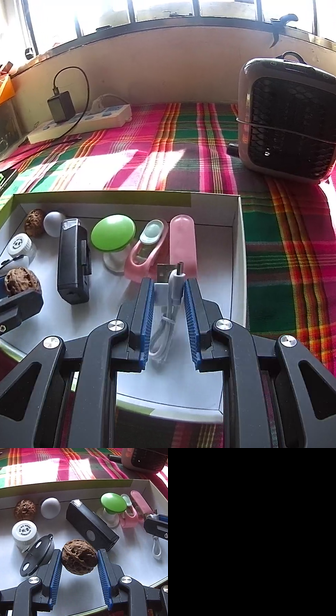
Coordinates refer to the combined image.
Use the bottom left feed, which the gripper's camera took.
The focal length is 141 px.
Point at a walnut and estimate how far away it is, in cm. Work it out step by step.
Pixel: (79, 560)
Endpoints: (61, 557), (97, 557)
Size in the image = 97 − 61 = 36 px
Actual size ≈ 2.9 cm
Distance from the camera = focal length × actual size ÷ size in the image = 141 × 2.9 ÷ 36 = 11.4 cm
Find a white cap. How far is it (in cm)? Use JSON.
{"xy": [24, 530], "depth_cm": 13.6}
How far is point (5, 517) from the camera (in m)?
0.16
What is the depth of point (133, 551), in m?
0.16
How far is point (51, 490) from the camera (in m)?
0.17
